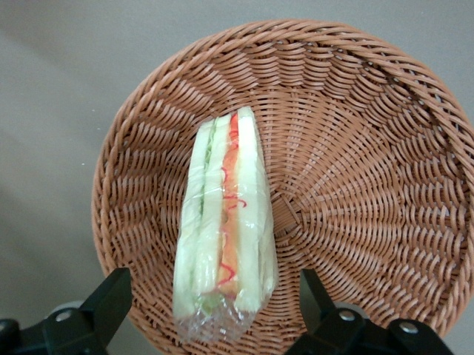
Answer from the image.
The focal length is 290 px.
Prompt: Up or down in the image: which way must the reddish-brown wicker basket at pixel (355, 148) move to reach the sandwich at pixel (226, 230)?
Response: down

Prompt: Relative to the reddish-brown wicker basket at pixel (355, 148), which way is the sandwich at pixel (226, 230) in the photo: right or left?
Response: left

